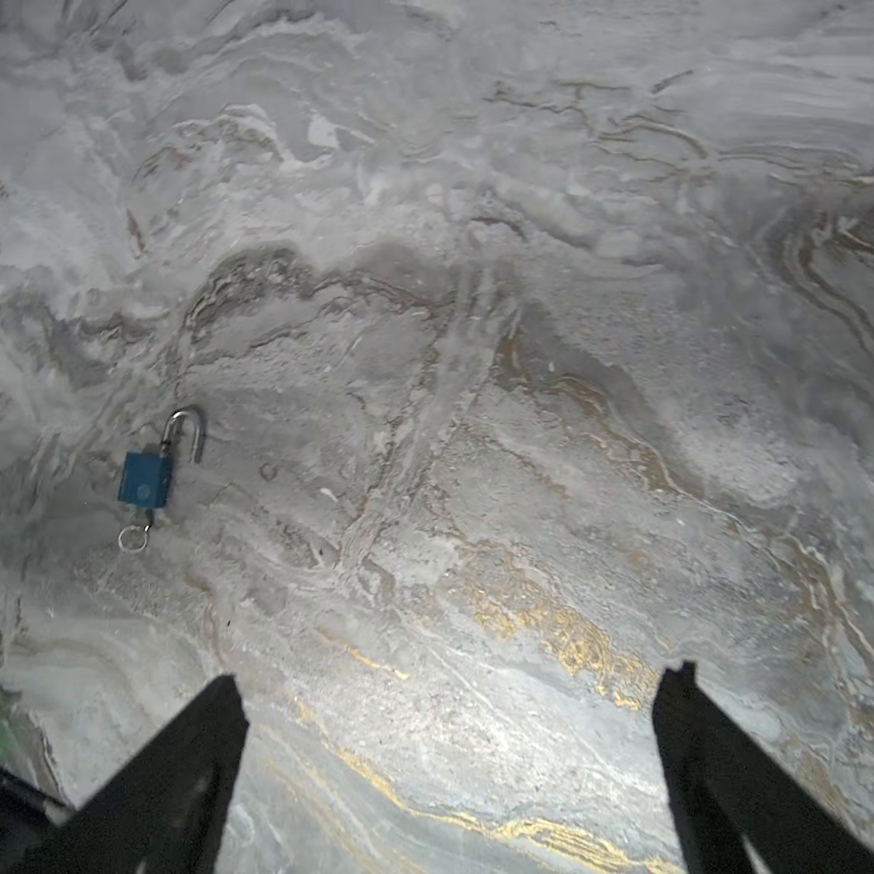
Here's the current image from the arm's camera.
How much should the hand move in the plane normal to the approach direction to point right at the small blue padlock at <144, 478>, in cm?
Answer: 21.7 cm left; 10.5 cm down.
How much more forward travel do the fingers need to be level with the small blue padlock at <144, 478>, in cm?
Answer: 24.2 cm.
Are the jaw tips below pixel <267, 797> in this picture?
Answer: No.
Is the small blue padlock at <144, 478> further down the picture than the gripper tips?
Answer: No.
